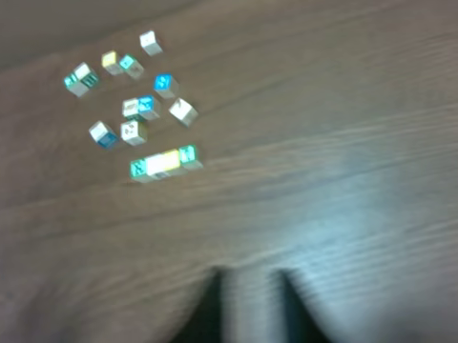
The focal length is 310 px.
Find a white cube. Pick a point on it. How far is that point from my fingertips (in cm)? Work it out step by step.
Where the fingertips would meet: at (261, 283), depth ≈ 9.5 cm
White cube: at (182, 110), depth ≈ 53.1 cm
Forward = object depth − fingertip depth = 53.1 − 9.5 = 43.6 cm
Right of the fingertips ≈ -13.5 cm
Down from the fingertips ≈ -13.8 cm
Total distance = √(forward² + right² + down²) = √(43.6² + (-13.5)² + (-13.8)²) = 47.7 cm
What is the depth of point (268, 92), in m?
0.53
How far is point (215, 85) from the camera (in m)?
0.57
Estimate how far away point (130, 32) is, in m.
0.68
